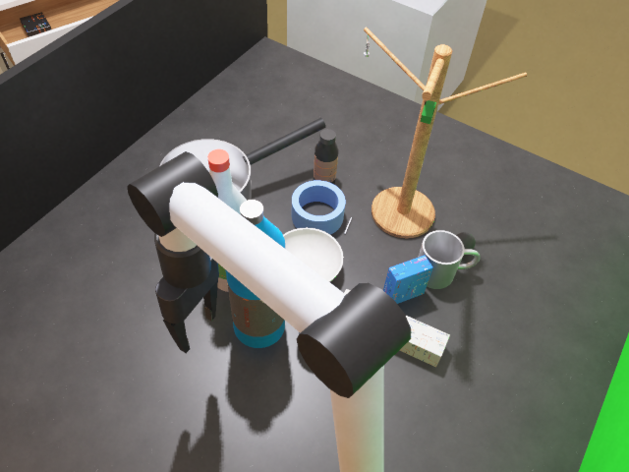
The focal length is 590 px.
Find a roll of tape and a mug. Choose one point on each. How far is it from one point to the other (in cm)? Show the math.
Roll of tape: at (322, 196), depth ≈ 117.5 cm
Mug: at (445, 252), depth ≈ 109.4 cm
Offset in the image plane ≈ 25.0 cm
Depth offset = 117.5 - 109.4 = 8.1 cm
Distance = √(offset in the image plane² + depth offset²) = √(25.0² + 8.1²) = 26.3 cm
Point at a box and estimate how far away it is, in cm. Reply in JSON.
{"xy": [408, 279], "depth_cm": 99.7}
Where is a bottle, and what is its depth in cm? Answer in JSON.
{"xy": [326, 157], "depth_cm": 114.2}
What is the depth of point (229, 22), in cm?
135.8
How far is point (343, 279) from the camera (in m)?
1.08
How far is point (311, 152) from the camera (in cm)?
127.2
